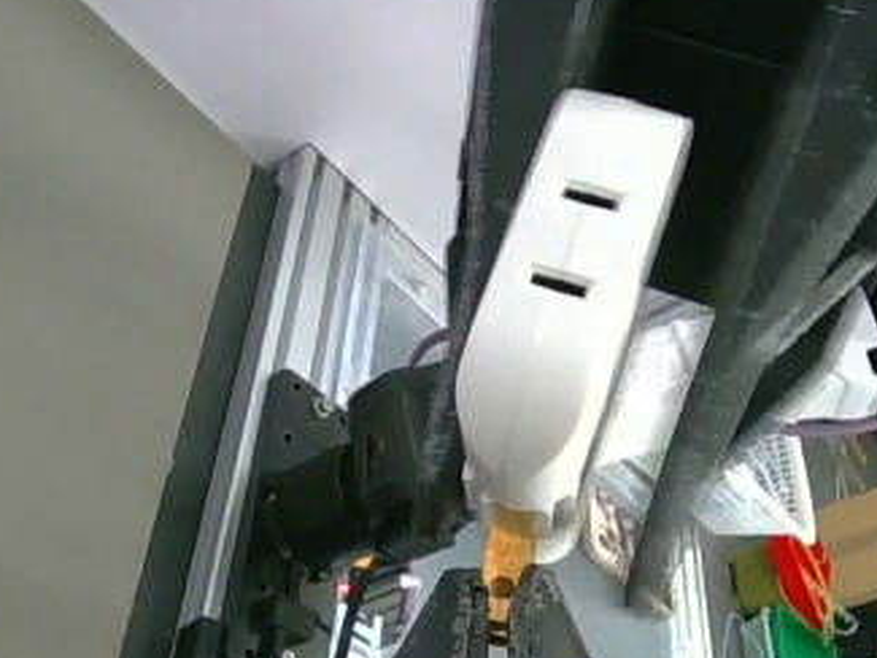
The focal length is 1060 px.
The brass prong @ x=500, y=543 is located 1.9 cm from the end effector's fingertips.
